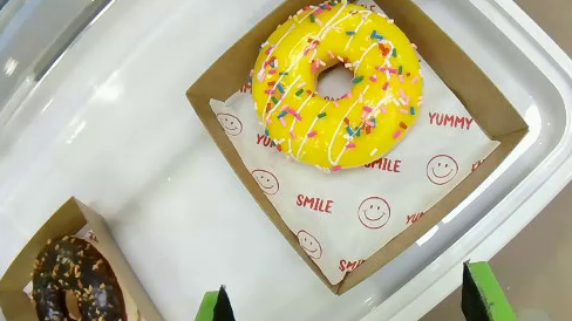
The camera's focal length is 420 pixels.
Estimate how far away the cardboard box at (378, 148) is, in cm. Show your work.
Real size ≈ 14.8 cm
Edges: (264, 17), (440, 220)
Size in the image = √((440 − 264)² + (220 − 17)²) = 269 px
Depth = focal length × real size ÷ size in the image = 420 × 14.8 ÷ 269 = 23.1 cm
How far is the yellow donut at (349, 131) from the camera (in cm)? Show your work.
Real size ≈ 9.1 cm
Edges: (260, 51), (414, 120)
Size in the image = √((414 − 260)² + (120 − 51)²) = 169 px
Depth = focal length × real size ÷ size in the image = 420 × 9.1 ÷ 169 = 22.6 cm
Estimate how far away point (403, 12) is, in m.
0.232
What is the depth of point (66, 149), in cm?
28.1
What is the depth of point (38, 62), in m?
0.278
